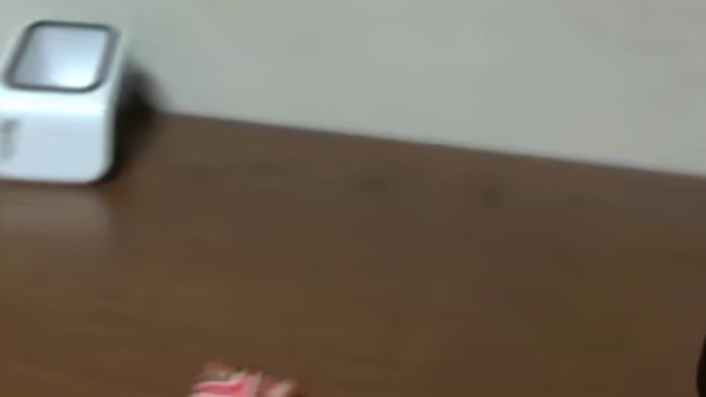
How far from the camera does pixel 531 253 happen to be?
1.655 ft

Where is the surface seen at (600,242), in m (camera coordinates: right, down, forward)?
(0.177, 0.030, 0.530)

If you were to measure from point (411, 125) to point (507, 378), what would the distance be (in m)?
0.29

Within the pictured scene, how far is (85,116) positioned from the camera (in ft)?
1.60

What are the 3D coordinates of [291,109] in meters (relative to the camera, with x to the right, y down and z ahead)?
(-0.054, -0.079, 0.632)

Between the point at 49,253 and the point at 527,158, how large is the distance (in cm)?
39.6

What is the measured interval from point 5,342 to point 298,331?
0.15 metres

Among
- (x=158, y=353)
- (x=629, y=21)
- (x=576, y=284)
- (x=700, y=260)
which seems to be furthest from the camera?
(x=629, y=21)

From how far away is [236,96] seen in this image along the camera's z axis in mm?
629

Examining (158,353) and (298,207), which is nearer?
(158,353)

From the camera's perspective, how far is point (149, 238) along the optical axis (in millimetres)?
469

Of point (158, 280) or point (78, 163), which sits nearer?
point (158, 280)

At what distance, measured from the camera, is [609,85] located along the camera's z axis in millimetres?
607

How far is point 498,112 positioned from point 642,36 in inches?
5.17

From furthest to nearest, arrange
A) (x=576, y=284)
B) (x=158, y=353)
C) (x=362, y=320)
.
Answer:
(x=576, y=284)
(x=362, y=320)
(x=158, y=353)

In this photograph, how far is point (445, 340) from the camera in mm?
418

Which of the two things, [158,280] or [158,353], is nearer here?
[158,353]

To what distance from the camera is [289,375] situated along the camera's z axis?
379mm

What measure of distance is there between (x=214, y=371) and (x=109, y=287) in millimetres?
92

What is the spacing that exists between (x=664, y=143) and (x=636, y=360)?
0.906 feet

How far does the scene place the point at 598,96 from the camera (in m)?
0.61

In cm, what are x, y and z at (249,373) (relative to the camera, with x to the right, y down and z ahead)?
(-5.3, 8.8, 37.7)

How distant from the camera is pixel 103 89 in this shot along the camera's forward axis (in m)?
0.50
